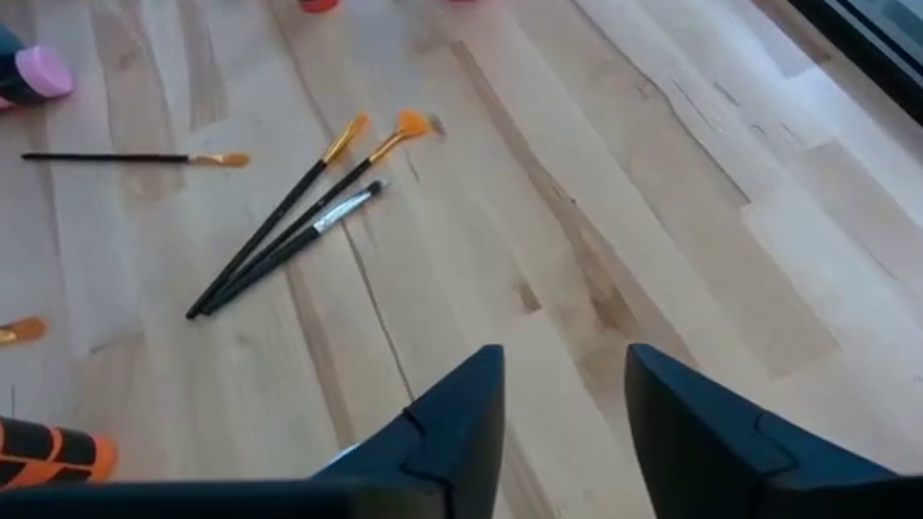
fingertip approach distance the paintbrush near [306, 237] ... 22.7 centimeters
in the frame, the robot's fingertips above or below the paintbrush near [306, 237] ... below
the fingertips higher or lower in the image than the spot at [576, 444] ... higher
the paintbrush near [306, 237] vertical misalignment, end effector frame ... down 3.7 centimeters
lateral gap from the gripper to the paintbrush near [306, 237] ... left 14.8 centimeters
